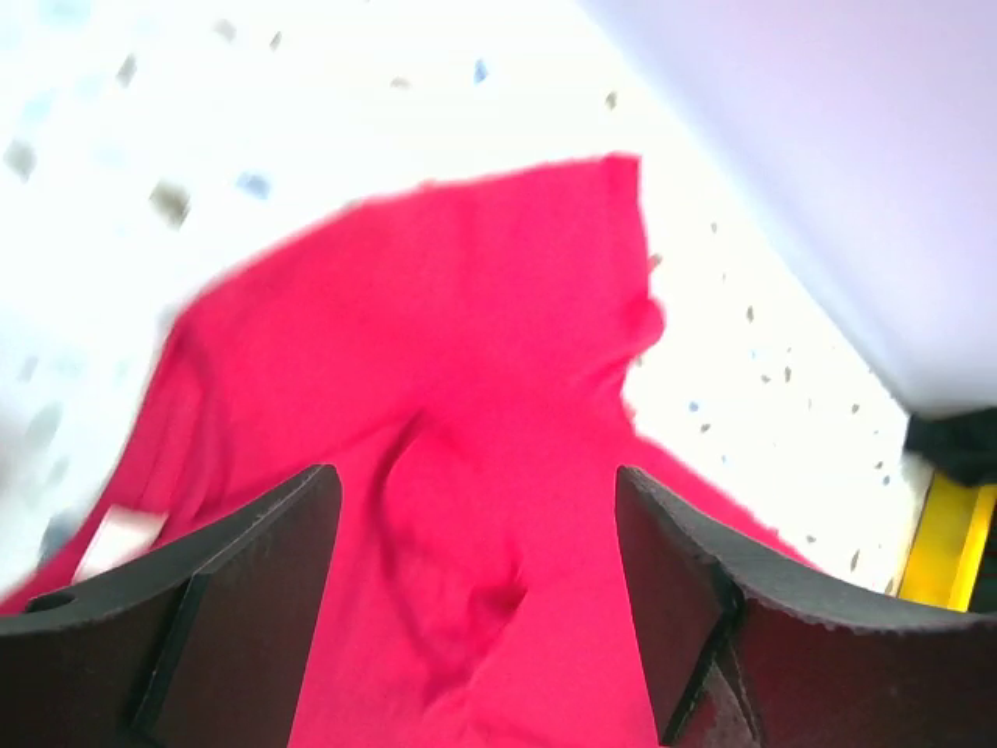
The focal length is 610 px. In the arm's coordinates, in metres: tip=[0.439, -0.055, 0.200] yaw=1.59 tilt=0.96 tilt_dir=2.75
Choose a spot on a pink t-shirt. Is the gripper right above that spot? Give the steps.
Pink t-shirt: pixel (436, 312)
Where the gripper would land: (303, 429)
Error right in the picture ≈ 0.072 m
Error up in the picture ≈ 0.064 m
Picture right, in the arm's axes = (cos(yaw), sin(yaw)) = (cos(1.59), sin(1.59)) = (-0.019, 1.000)
Picture up, in the arm's axes = (-sin(yaw), cos(yaw)) = (-1.000, -0.019)
Move = error right * picture right + error up * picture up = 0.072 * (-0.019, 1.000) + 0.064 * (-1.000, -0.019) = (-0.065, 0.071) m
Goal = tip + move = (0.439, -0.055) + (-0.065, 0.071) = (0.374, 0.016) m
Length of the move = sqrt((-0.065)^2 + 0.071^2) = 0.096 m
Lined up (within 0.02 m)? 0.096 >= 0.02, so no
